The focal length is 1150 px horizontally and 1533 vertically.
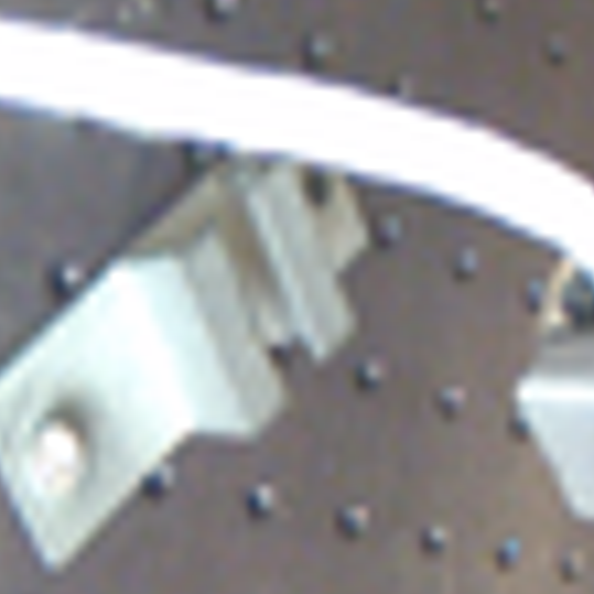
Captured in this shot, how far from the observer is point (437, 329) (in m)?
0.260

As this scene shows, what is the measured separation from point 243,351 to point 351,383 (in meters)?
0.052

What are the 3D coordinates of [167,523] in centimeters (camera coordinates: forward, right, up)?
(22.0, -2.5, -3.3)

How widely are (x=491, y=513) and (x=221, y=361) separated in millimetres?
98

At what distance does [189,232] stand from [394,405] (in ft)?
0.222

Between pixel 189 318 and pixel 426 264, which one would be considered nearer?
pixel 189 318

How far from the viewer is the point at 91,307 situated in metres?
0.210

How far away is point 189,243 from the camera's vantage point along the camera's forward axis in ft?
0.652

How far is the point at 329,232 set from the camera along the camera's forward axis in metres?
0.240

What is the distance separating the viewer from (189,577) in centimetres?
22.2

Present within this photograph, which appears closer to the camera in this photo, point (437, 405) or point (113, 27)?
point (113, 27)

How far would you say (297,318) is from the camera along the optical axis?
0.682ft

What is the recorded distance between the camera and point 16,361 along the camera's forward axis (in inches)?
7.92

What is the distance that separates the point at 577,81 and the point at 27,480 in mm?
163

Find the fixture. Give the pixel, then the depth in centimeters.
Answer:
[167,351], 21.2 centimeters

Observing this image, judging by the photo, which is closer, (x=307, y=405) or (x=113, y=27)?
(x=113, y=27)

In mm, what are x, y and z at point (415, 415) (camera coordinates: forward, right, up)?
(255, 27, -20)

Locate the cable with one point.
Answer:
(145,70)

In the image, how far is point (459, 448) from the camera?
26.3 cm
